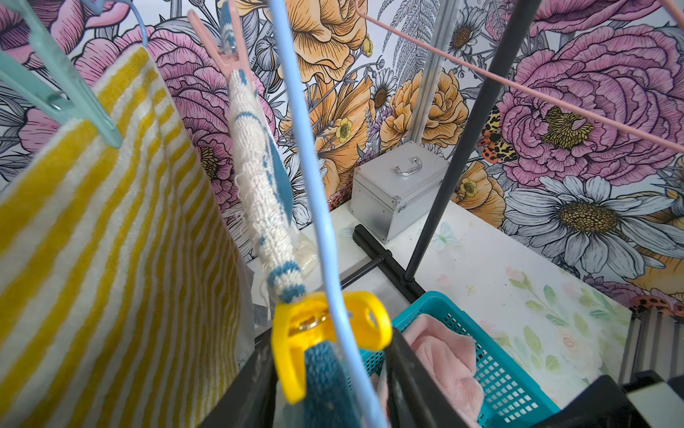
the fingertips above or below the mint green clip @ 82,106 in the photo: below
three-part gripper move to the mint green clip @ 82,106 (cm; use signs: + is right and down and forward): (-13, -8, +6)
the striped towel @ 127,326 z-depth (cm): 13
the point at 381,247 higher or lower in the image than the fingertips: higher
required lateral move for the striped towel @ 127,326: left
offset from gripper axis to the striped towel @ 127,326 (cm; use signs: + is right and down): (-11, +2)
